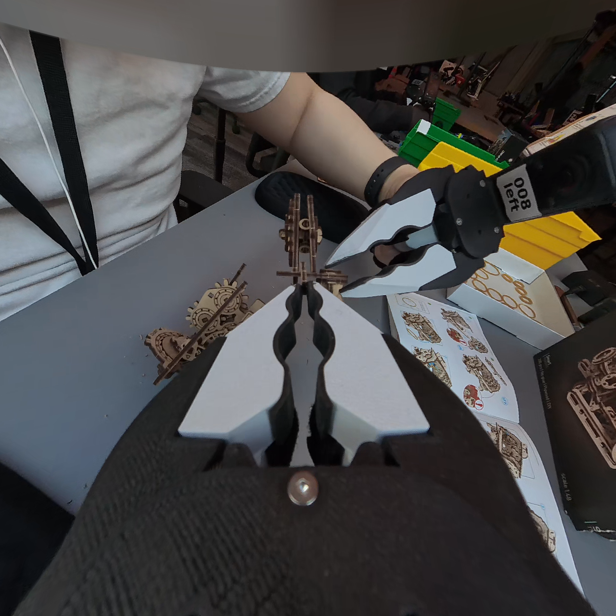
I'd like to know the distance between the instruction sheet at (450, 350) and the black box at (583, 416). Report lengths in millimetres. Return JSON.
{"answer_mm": 127}
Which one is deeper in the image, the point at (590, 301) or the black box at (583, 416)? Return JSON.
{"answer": "point at (590, 301)"}
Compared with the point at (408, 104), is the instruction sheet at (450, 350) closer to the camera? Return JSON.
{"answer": true}
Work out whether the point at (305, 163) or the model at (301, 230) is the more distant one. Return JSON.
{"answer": "point at (305, 163)"}
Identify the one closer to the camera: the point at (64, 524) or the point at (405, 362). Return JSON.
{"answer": "point at (405, 362)"}
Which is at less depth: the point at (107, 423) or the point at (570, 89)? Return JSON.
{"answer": "point at (107, 423)"}
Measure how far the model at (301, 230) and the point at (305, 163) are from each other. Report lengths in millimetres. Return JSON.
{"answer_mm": 284}
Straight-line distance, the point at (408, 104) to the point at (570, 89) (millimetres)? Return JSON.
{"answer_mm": 5912}
